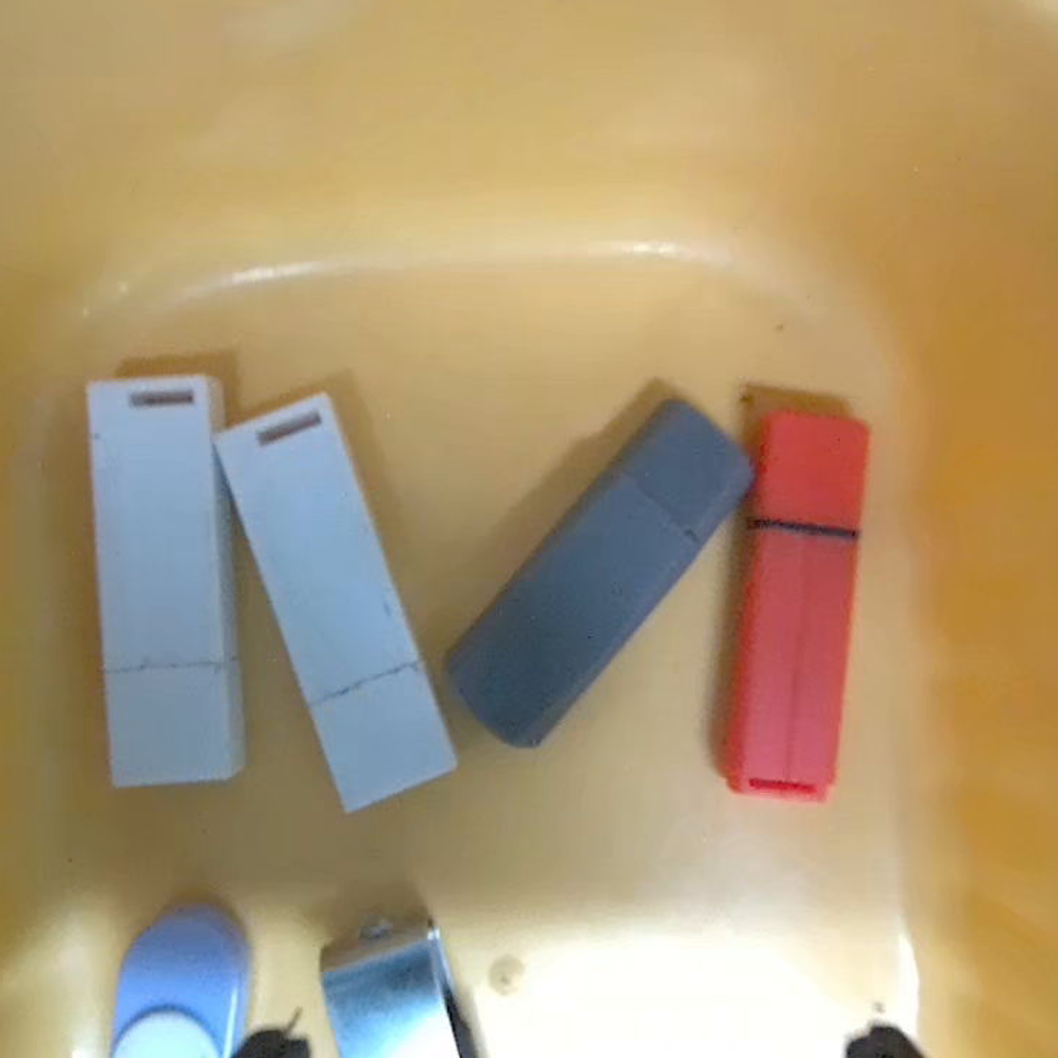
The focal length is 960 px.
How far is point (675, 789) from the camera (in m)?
0.150
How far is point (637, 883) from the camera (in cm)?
15.0
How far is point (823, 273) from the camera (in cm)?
14.7
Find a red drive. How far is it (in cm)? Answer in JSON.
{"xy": [810, 449], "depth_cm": 14.5}
